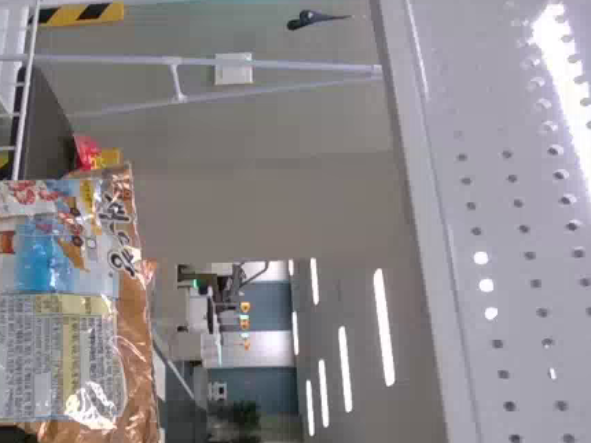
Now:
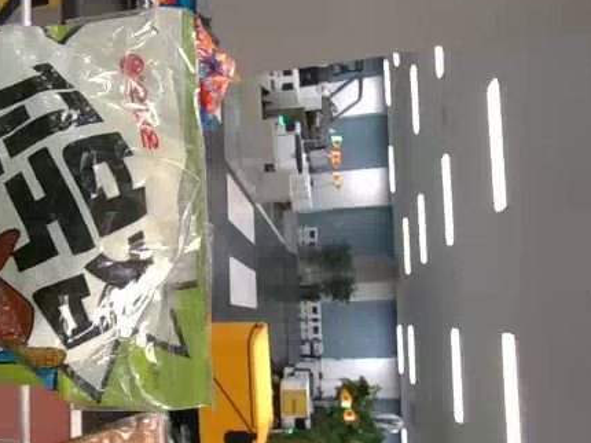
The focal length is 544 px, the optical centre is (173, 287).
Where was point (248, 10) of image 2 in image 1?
[168, 216]
